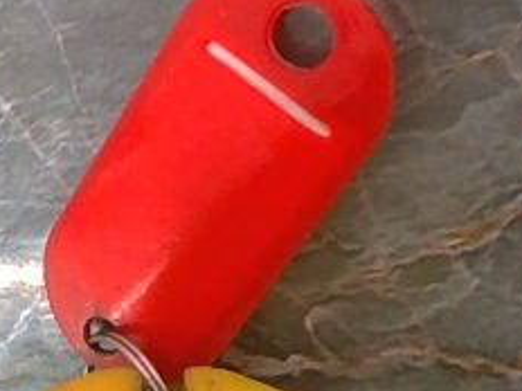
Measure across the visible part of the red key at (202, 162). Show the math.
True size ≈ 2.1 cm
Opposite edges: (122, 113), (311, 230)
Size in the image = √((311 − 122)² + (230 − 113)²) = 222 px
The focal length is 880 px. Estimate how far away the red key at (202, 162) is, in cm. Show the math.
Distance = focal length × true size ÷ size in the image = 880 × 2.1 ÷ 222 = 8.3 cm
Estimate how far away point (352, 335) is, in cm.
8.9
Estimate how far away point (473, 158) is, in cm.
8.1
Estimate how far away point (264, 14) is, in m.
0.080
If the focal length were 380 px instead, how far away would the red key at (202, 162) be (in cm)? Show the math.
Distance = focal length × true size ÷ size in the image = 380 × 2.1 ÷ 222 = 3.6 cm
